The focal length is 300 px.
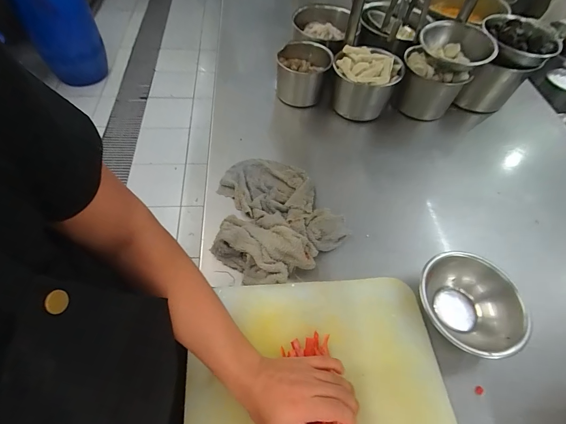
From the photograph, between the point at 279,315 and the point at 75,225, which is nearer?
the point at 75,225

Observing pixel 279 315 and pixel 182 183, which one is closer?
pixel 279 315

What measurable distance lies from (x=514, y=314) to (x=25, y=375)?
551 millimetres

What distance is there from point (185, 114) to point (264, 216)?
157.6cm

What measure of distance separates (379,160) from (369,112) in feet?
0.435

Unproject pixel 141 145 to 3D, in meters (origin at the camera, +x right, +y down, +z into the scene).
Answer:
(-0.807, -0.379, 1.722)

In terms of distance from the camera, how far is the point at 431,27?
730mm

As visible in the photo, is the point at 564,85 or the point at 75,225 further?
the point at 564,85

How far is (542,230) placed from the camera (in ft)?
2.005

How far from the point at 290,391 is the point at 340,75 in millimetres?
621

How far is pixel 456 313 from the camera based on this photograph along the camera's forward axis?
49.0 cm

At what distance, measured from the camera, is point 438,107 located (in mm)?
746

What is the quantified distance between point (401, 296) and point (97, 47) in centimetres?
204.9

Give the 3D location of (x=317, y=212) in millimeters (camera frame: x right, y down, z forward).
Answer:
(63, 1, 565)

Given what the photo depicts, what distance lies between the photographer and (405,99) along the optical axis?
750 millimetres

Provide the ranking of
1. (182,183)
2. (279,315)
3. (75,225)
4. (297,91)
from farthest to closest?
1. (182,183)
2. (297,91)
3. (279,315)
4. (75,225)

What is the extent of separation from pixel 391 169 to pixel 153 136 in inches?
59.02

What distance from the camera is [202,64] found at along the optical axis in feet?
6.724

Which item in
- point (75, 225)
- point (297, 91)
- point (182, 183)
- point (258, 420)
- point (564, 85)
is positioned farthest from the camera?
point (182, 183)

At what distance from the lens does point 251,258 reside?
0.484 metres

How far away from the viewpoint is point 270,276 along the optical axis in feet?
1.564

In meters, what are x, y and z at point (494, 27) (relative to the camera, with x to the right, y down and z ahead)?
(0.514, -0.451, 0.772)

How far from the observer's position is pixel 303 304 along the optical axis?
0.467 metres
